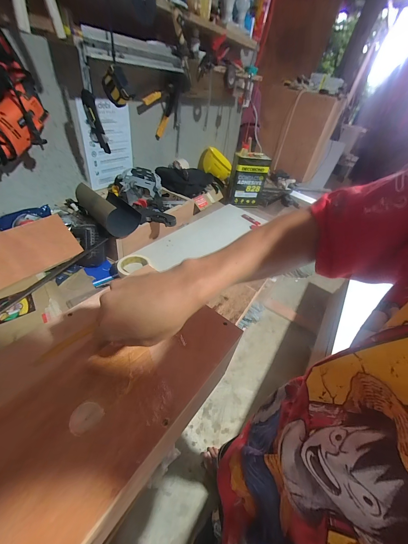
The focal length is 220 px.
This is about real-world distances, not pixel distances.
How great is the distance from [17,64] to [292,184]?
1434mm

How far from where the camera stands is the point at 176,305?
240 millimetres

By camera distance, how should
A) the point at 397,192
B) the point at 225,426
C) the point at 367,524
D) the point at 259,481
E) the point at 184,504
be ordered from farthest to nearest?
the point at 225,426, the point at 184,504, the point at 259,481, the point at 397,192, the point at 367,524

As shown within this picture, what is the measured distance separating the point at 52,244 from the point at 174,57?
794 mm

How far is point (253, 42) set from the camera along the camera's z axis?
4.301ft

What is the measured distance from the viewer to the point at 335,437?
0.20 m

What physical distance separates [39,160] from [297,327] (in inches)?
67.92

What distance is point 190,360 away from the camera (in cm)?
34.3

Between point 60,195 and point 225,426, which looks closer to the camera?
point 60,195

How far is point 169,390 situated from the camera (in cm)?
31.4

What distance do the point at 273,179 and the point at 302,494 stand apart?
1.64 meters

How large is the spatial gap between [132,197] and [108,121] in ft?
0.92

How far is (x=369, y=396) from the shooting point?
0.692 feet

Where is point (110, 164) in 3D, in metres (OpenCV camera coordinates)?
(-0.385, -0.438, 0.919)

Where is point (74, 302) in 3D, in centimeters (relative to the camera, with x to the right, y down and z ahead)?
(-34.9, 8.1, 60.3)

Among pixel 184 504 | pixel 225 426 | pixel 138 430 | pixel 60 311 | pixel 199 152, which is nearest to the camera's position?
pixel 138 430

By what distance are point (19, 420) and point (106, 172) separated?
35.11 inches

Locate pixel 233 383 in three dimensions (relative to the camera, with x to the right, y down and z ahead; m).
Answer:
(0.172, 0.643, 1.297)

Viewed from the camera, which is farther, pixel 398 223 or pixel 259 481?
pixel 259 481

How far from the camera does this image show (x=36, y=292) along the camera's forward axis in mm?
541

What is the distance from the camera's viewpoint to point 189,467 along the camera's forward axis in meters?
1.02

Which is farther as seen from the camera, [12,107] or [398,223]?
[12,107]

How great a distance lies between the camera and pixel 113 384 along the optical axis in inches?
12.16
